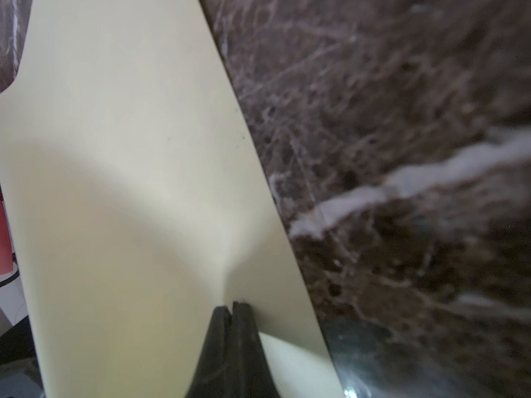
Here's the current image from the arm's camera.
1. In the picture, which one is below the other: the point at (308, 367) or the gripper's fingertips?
the point at (308, 367)
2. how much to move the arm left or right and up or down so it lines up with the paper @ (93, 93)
2.5 inches to the left, 2.8 inches up
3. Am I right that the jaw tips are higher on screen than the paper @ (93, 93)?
no
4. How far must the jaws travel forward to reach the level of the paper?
around 2.0 inches
